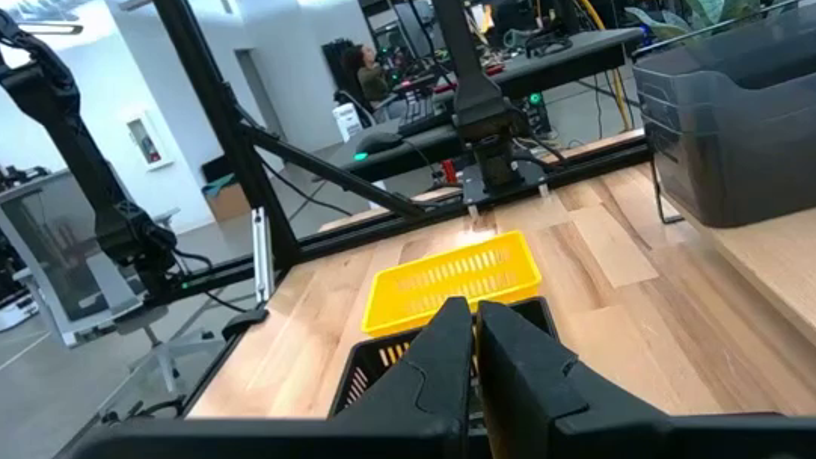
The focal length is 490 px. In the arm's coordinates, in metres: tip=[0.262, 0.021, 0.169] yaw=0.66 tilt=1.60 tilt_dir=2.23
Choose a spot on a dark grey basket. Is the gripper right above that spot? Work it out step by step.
Dark grey basket: pixel (789, 100)
Going straight down, the gripper lands: below the image
Offset right in the image ≈ 0.240 m
Offset up in the image ≈ 0.260 m
Image right, in the arm's axes = (cos(yaw), sin(yaw)) = (cos(0.66), sin(0.66)) = (0.790, 0.613)
Image up, in the arm's axes = (-sin(yaw), cos(yaw)) = (-0.613, 0.790)
Move = offset right × image right + offset up × image up = 0.240 × (0.790, 0.613) + 0.260 × (-0.613, 0.790) = (0.030, 0.353) m
New position = tip + move = (0.262, 0.021) + (0.030, 0.353) = (0.292, 0.374) m
Length of the move = √(0.030² + 0.353²) = 0.354 m
Lined up (within 0.02 m)? 0.354 ≥ 0.02, so no
